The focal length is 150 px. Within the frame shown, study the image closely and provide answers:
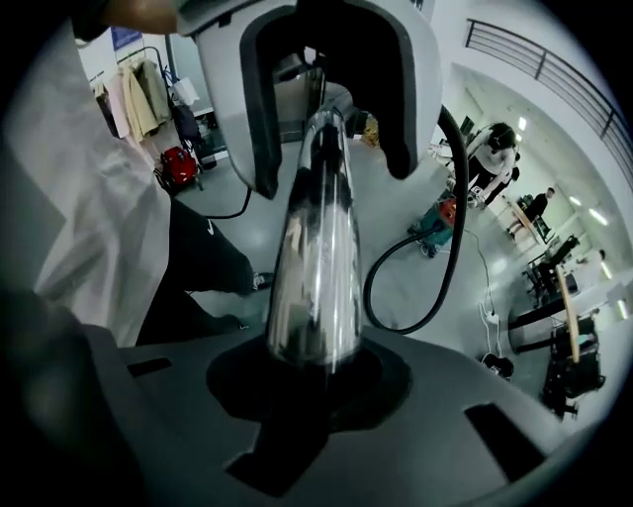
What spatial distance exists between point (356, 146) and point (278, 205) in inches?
80.56

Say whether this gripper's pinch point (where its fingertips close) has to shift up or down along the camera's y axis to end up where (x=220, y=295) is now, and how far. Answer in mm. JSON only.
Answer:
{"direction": "down", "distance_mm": 257}

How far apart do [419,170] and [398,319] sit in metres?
2.633

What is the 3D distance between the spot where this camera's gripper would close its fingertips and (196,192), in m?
1.931

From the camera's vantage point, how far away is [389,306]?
0.916 m

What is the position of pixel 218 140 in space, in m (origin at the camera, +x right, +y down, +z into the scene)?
(-1.391, -1.605, 1.712)

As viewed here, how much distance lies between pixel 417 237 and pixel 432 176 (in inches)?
84.14

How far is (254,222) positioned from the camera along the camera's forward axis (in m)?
1.207

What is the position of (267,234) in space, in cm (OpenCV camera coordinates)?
(-35.3, -11.4, 115.7)

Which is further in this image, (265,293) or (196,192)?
(196,192)

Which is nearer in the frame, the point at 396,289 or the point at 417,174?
the point at 396,289

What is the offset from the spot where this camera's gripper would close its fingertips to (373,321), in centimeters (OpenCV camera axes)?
(39.2, 40.5, 74.4)

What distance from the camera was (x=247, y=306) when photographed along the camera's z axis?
2.828 feet

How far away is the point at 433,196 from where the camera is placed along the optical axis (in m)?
1.745

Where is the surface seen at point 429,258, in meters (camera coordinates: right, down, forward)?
(1.064, 0.094, 1.151)

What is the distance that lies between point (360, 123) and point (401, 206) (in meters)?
2.073

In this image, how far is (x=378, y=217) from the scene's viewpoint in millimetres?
1358

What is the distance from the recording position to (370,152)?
7.323ft

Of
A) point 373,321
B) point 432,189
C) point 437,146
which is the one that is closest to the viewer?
point 373,321

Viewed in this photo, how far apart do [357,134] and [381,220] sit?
89.17 inches

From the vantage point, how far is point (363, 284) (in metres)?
0.985

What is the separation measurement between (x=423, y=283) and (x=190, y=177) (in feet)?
8.056

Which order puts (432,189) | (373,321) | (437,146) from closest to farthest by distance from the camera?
(373,321) → (432,189) → (437,146)

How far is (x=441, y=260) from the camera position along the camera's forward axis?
115.3 cm

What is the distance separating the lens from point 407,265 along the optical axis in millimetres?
1096

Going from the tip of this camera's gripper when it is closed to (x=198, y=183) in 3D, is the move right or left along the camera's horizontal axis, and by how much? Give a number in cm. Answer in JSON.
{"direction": "left", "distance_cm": 122.4}
